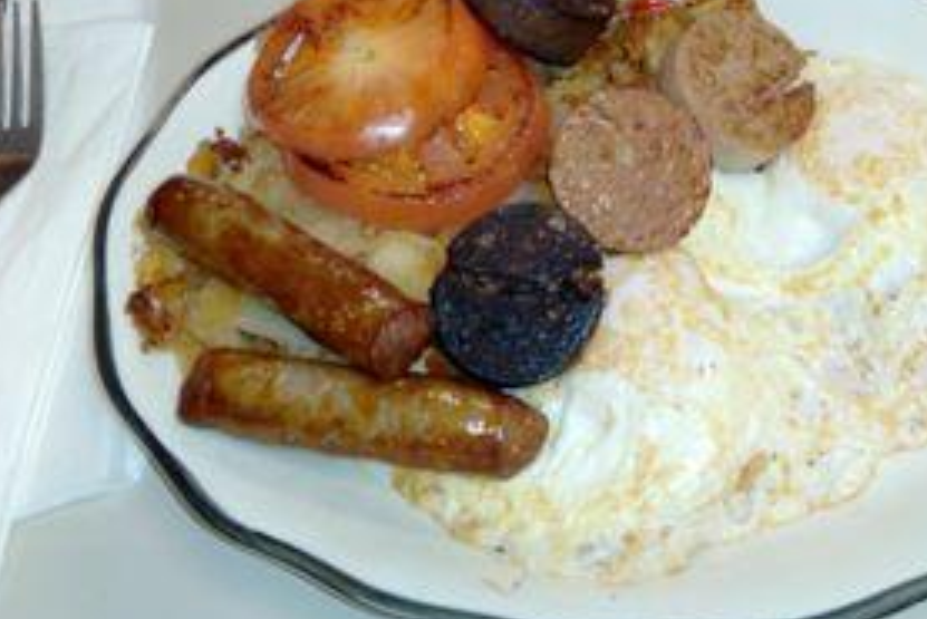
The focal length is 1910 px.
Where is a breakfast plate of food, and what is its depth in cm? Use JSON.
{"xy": [637, 289], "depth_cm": 52.0}
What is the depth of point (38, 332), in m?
0.54
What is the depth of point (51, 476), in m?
0.52
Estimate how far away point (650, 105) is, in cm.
54.7
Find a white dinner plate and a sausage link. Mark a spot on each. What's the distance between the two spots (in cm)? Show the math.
White dinner plate: pixel (798, 567), depth ≈ 48.2 cm
Sausage link: pixel (363, 413), depth ≈ 49.2 cm
Gap in the image plane ≈ 11.7 cm
Depth gap = 49.2 - 48.2 = 1.0 cm
Total distance = sqrt(gap in the image plane^2 + depth gap^2) = sqrt(11.7^2 + 1.0^2) = 11.7 cm
